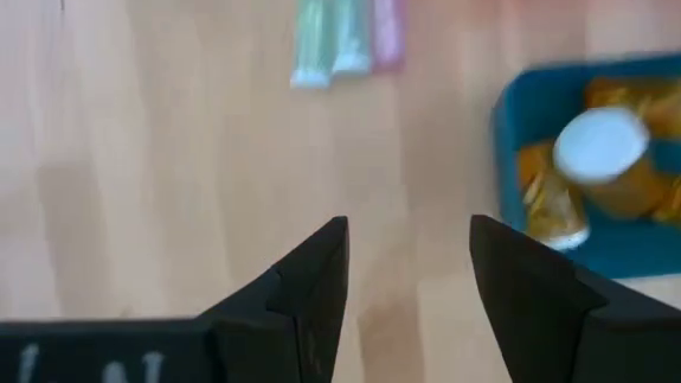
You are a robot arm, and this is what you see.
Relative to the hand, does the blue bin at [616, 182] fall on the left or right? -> Right
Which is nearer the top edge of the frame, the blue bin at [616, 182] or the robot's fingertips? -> The blue bin at [616, 182]
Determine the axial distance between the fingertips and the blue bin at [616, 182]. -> About 108mm
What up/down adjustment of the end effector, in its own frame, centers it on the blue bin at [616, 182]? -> Down by 28mm
